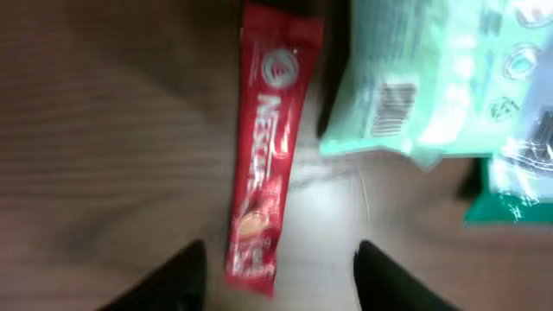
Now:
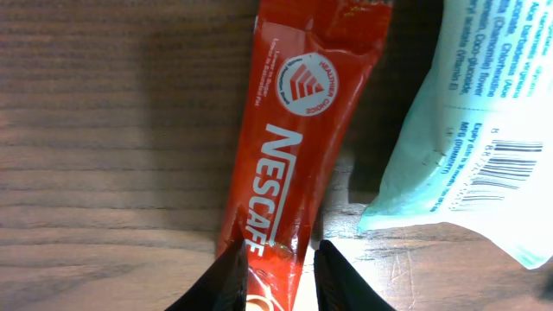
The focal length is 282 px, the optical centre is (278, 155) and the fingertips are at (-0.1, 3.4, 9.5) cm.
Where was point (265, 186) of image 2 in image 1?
[261, 135]
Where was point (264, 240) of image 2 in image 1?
[263, 174]
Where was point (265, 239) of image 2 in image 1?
[264, 173]
